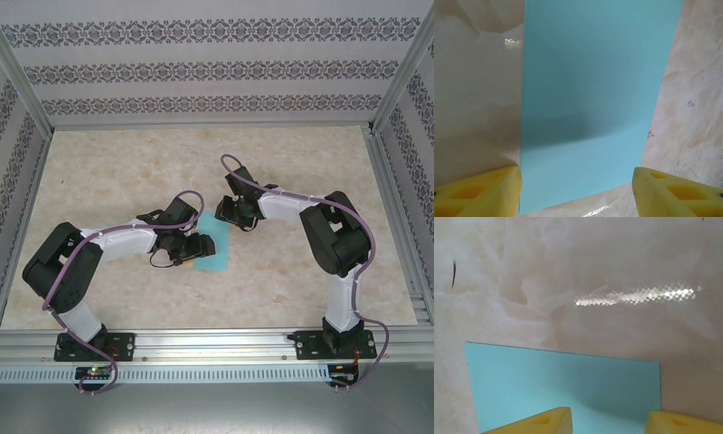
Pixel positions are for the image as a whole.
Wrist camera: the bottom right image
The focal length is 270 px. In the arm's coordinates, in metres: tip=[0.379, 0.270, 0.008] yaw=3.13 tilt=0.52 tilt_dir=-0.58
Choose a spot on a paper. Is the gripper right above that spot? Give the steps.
Paper: at (564, 384)
Going straight down, the gripper lands at: (618, 414)
Offset right in the picture ≈ -0.023 m
Offset up in the picture ≈ 0.008 m
Picture right, in the arm's axes = (cos(yaw), sin(yaw)) = (cos(3.13), sin(3.13)) = (-1.000, 0.012)
Picture up, in the arm's axes = (-sin(yaw), cos(yaw)) = (-0.012, -1.000)
Move = offset right × picture right + offset up × picture up = -0.023 × (-1.000, 0.012) + 0.008 × (-0.012, -1.000) = (0.023, -0.008) m
Goal = tip + move = (0.379, 0.270) + (0.023, -0.008) = (0.402, 0.262) m
Distance to move = √(0.023² + (-0.008)²) = 0.024 m
Lined up (within 0.02 m)? 0.024 ≥ 0.02, so no
